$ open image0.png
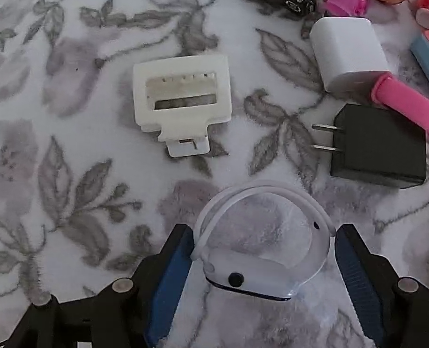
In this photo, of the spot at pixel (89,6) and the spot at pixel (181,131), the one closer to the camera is the spot at pixel (181,131).
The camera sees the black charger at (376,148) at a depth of 13.3 centimetres.
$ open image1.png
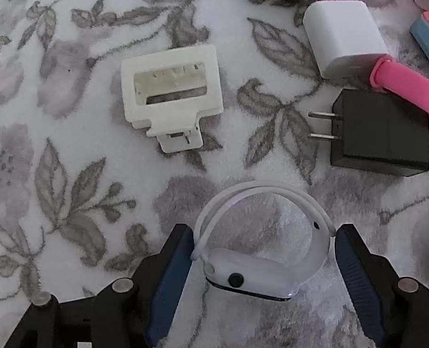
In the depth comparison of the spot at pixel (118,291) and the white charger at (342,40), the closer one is the spot at pixel (118,291).
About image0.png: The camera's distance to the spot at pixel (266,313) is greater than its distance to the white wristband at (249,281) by 3.1 centimetres.
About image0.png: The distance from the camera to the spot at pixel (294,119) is 16.3 centimetres.
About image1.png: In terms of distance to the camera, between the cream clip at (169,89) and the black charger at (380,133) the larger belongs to the cream clip.
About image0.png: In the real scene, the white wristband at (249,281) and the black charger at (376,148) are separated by 9.3 centimetres, point to point.
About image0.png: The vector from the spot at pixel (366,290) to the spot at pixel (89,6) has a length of 24.7 centimetres.
